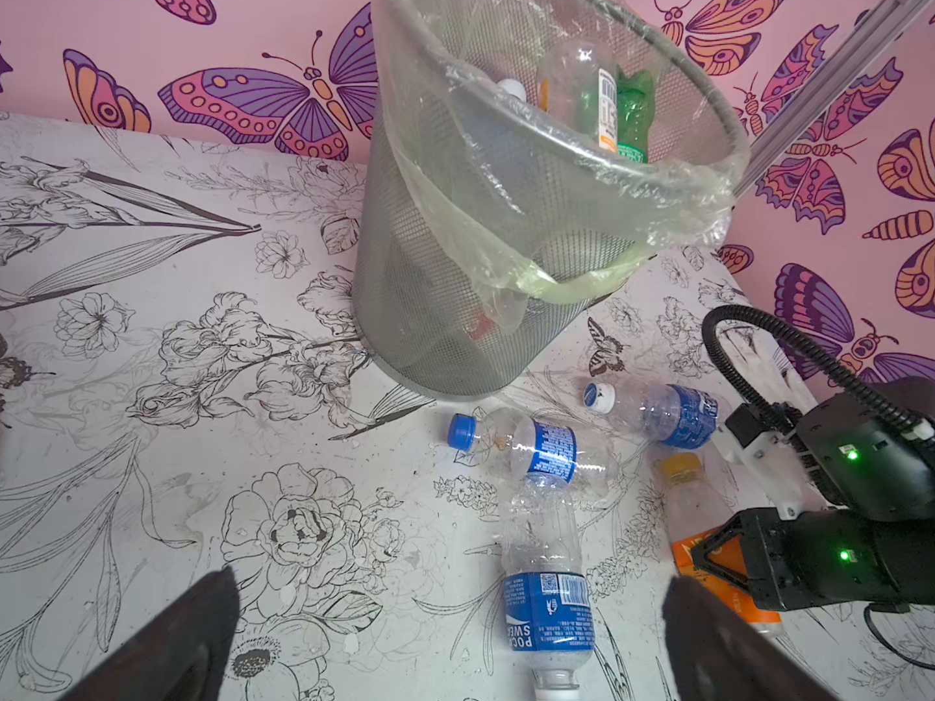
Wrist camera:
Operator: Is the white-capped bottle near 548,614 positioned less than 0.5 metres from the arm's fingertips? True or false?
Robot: True.
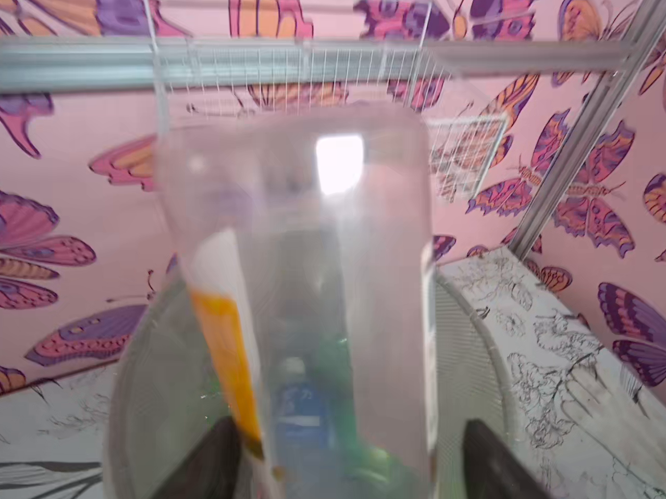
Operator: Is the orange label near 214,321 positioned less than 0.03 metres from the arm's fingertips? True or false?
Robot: False.
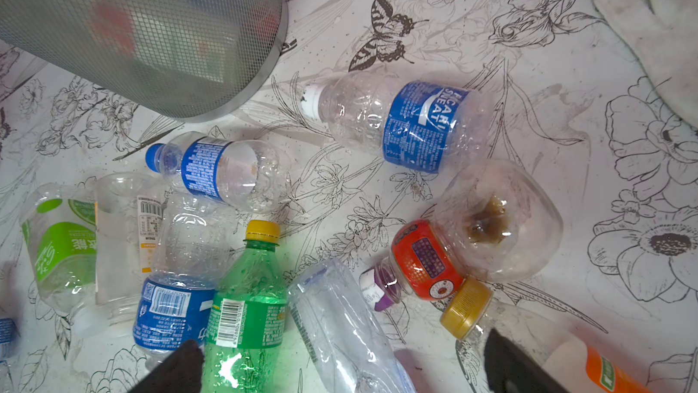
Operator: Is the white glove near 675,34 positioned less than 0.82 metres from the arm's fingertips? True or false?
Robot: True.
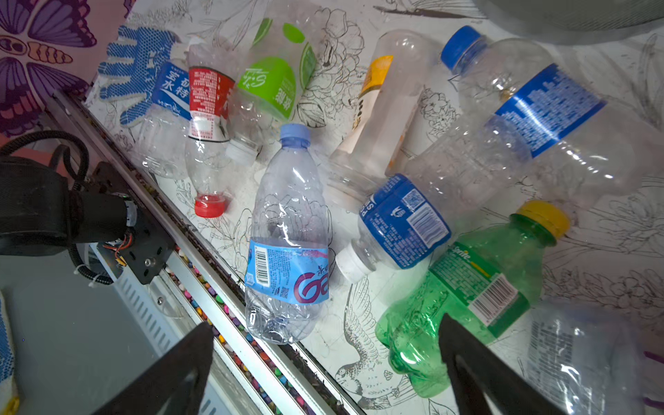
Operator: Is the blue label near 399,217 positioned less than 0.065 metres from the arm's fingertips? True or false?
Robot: False.
